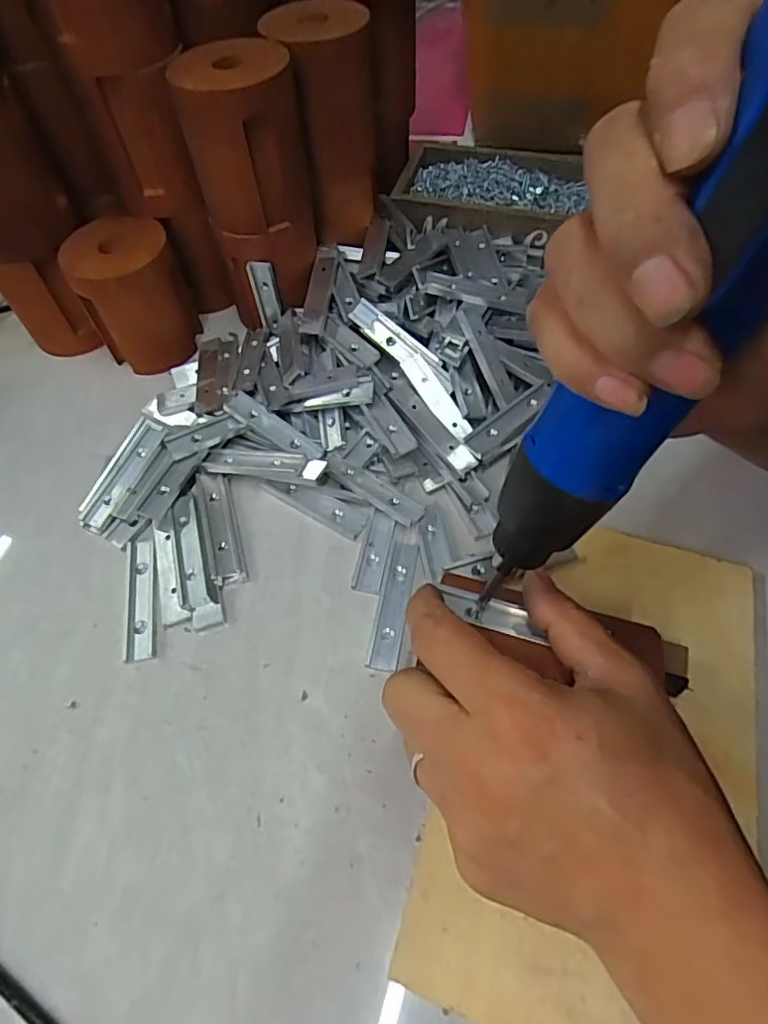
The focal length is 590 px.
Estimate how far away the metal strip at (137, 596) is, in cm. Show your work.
Edges: (144, 531), (139, 662)
True span ≈ 8.2 cm
Apparent span = √((144 − 139)² + (662 − 531)²) = 131 px
Distance from the camera = focal length × true span / apparent span = 590 × 8.2 / 131 = 36.9 cm
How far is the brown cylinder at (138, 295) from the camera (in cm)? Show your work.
Edges: (98, 218), (168, 371)
True span ≈ 13.4 cm
Apparent span = √((168 − 98)² + (371 − 218)²) = 168 px
Distance from the camera = focal length × true span / apparent span = 590 × 13.4 / 168 = 47.1 cm
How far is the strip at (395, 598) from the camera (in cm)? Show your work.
Edges: (406, 540), (381, 672)
True span ≈ 8.1 cm
Apparent span = √((406 − 381)² + (672 − 540)²) = 134 px
Distance from the camera = focal length × true span / apparent span = 590 × 8.1 / 134 = 35.7 cm
